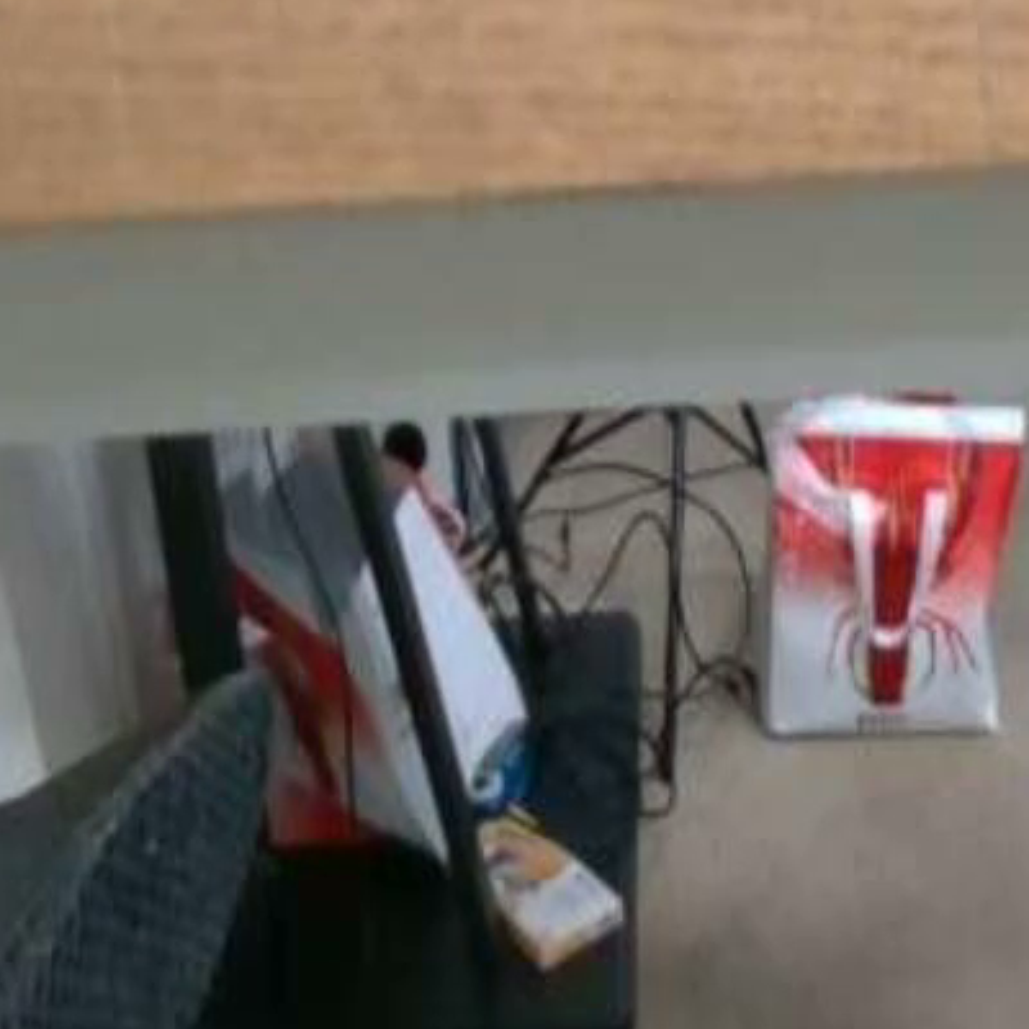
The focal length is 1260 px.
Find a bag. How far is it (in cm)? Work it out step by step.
Position in the image: (888, 490)
Endpoints: (771, 564), (997, 572)
Apparent size = √((997 - 771)² + (572 - 564)²) = 226 px
Real size ≈ 27.2 cm
Depth = focal length × real size / apparent size = 1260 × 27.2 / 226 = 151.6 cm
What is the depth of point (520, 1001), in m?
1.108
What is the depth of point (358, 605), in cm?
107.2
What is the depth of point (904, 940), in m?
1.275
